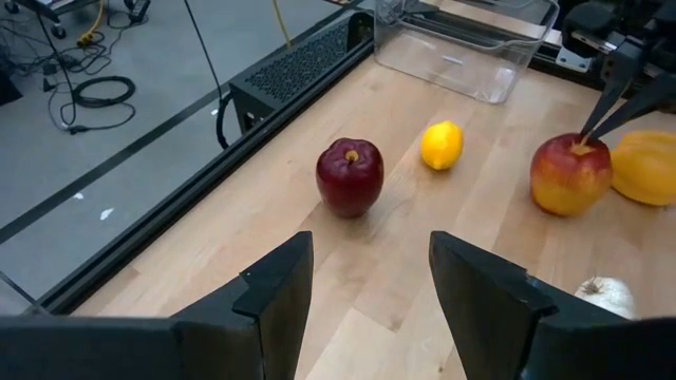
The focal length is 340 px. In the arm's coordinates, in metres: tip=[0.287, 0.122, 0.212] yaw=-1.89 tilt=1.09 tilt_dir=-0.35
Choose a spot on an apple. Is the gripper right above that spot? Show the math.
Apple: pixel (351, 172)
Where the gripper would land: below the picture
Gap right in the picture ≈ 0.006 m
Gap up in the picture ≈ 0.175 m
Picture right, in the arm's axes = (cos(yaw), sin(yaw)) = (cos(-1.89), sin(-1.89)) = (-0.314, -0.949)
Picture up, in the arm's axes = (-sin(yaw), cos(yaw)) = (0.949, -0.314)
Move = gap right × picture right + gap up × picture up = 0.006 × (-0.314, -0.949) + 0.175 × (0.949, -0.314) = (0.164, -0.061) m
Target = tip + move = (0.287, 0.122) + (0.164, -0.061) = (0.451, 0.061) m
Distance to move = √(0.164² + (-0.061)²) = 0.175 m
Lined up (within 0.02 m)? 0.175 ≥ 0.02, so no
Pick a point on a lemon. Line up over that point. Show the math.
Lemon: pixel (442, 137)
Where the gripper would land: below the picture
Gap right in the picture ≈ 0.120 m
Gap up in the picture ≈ 0.266 m
Picture right, in the arm's axes = (cos(yaw), sin(yaw)) = (cos(-1.89), sin(-1.89)) = (-0.314, -0.949)
Picture up, in the arm's axes = (-sin(yaw), cos(yaw)) = (0.949, -0.314)
Move = gap right × picture right + gap up × picture up = 0.120 × (-0.314, -0.949) + 0.266 × (0.949, -0.314) = (0.215, -0.197) m
Target = tip + move = (0.287, 0.122) + (0.215, -0.197) = (0.502, -0.075) m
Distance to move = √(0.215² + (-0.197)²) = 0.292 m
Already lined up (within 0.02 m)? 0.292 ≥ 0.02, so no
